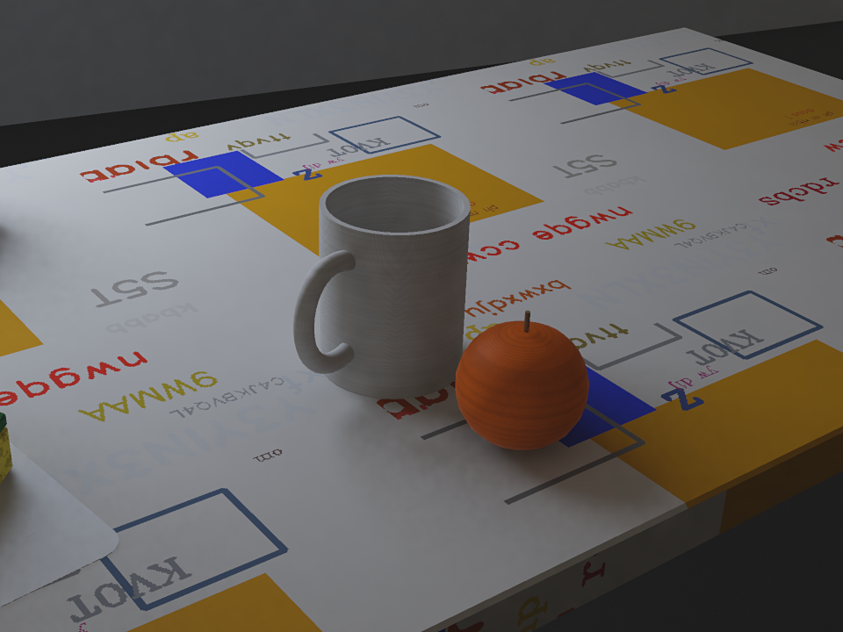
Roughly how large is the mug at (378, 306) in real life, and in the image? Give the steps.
Actual size ≈ 11.5 cm
Endpoints: (374, 397), (386, 174)
Size in pixels = sqrt((386 - 374)^2 + (397 - 174)^2) = 223 px
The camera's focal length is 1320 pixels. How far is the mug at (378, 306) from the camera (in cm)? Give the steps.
Distance = focal length * actual size / size in pixels = 1320 * 11.5 / 223 = 68.1 cm
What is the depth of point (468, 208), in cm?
64.1
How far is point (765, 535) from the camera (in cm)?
186.2
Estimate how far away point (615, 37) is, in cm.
390.1
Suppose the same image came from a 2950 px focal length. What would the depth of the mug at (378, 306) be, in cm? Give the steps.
Distance = focal length * actual size / size in pixels = 2950 * 11.5 / 223 = 152.1 cm
